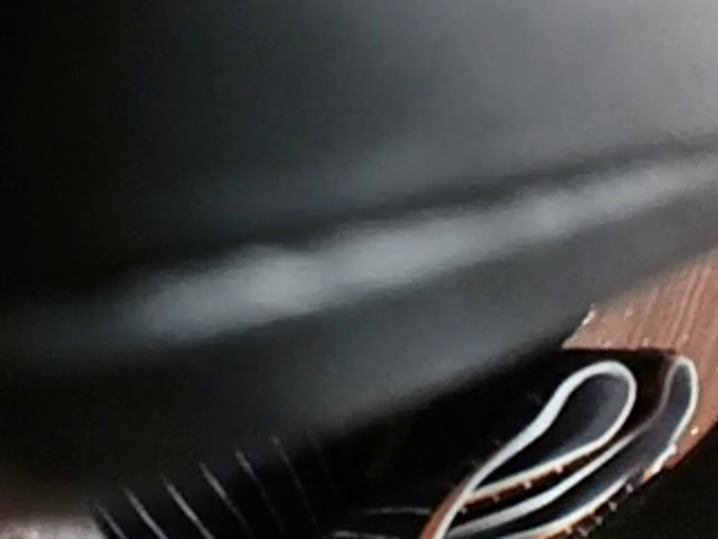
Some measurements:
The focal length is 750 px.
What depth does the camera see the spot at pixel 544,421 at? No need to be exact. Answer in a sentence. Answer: The spot at pixel 544,421 is at a depth of 10cm.
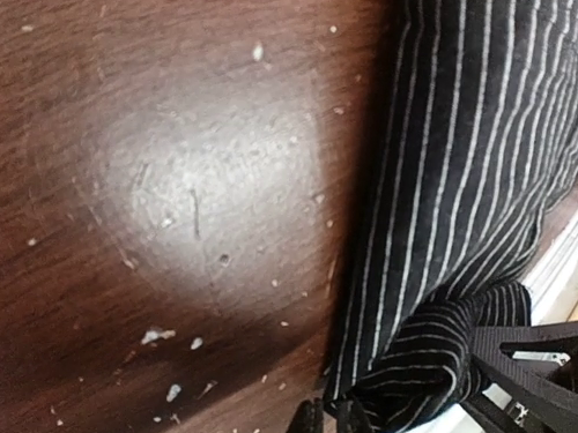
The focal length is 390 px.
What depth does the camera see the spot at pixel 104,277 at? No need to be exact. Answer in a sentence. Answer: The spot at pixel 104,277 is at a depth of 7cm.
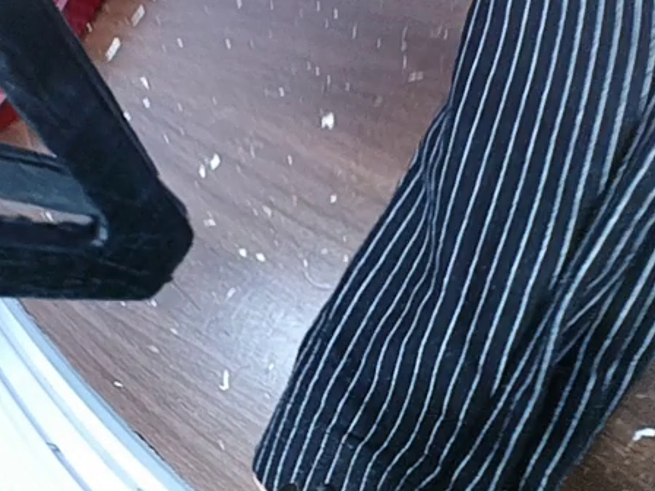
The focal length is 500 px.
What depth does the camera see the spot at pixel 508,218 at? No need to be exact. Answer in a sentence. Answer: The spot at pixel 508,218 is at a depth of 11cm.
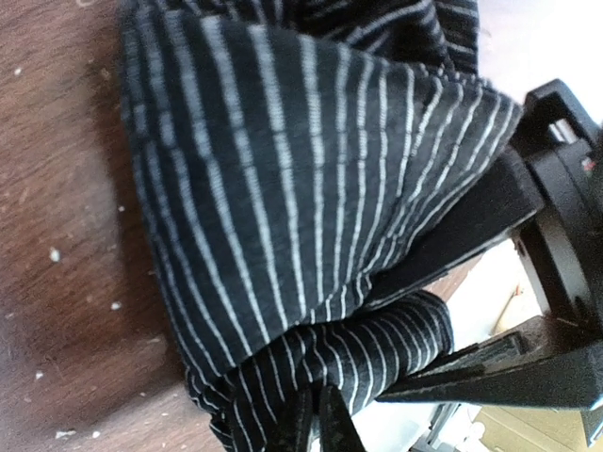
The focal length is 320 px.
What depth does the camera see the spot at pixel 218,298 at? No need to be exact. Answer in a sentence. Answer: The spot at pixel 218,298 is at a depth of 6cm.
